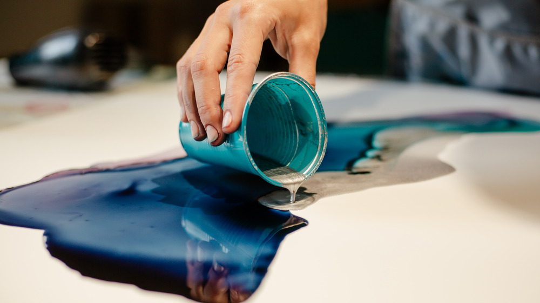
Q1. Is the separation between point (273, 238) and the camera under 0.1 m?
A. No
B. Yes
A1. A

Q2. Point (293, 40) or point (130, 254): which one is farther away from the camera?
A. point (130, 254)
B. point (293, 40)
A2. B

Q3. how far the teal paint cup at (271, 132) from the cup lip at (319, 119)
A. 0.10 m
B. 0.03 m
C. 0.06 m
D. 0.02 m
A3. C

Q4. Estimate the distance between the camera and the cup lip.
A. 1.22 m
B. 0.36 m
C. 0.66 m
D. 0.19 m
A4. B

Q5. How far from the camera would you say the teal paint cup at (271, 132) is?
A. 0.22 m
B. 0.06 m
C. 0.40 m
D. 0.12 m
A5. C

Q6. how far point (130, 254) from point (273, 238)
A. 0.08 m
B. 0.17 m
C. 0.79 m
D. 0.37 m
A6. A

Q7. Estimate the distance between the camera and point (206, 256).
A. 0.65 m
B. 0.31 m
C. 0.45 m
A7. B

